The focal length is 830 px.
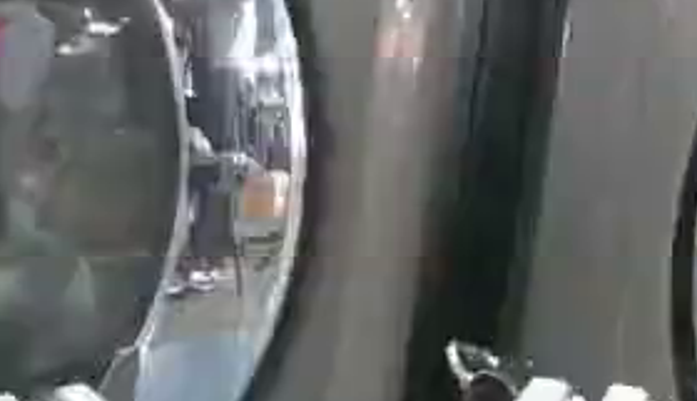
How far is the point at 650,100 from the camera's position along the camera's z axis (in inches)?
19.59

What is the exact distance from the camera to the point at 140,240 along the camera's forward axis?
49.7 cm

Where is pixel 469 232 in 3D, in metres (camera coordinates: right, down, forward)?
(0.076, 0.020, 0.545)

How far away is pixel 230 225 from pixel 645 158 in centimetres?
24.7

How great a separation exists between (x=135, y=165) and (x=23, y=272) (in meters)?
0.102

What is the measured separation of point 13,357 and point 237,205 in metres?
0.177

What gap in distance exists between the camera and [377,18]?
50.3 centimetres

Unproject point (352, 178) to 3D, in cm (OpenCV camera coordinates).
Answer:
(0.1, -1.4, 51.2)

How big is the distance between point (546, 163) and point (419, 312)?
129 millimetres

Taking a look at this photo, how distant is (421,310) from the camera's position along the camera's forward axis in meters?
0.554

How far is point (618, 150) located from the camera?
501 millimetres

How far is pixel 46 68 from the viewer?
19.03 inches

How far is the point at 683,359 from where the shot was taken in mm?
512

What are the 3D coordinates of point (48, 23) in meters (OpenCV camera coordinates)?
(-0.182, -0.107, 0.480)

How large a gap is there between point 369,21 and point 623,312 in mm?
228

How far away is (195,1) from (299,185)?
12.4cm

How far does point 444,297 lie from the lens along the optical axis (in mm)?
551

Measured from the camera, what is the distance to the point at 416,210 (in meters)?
0.537
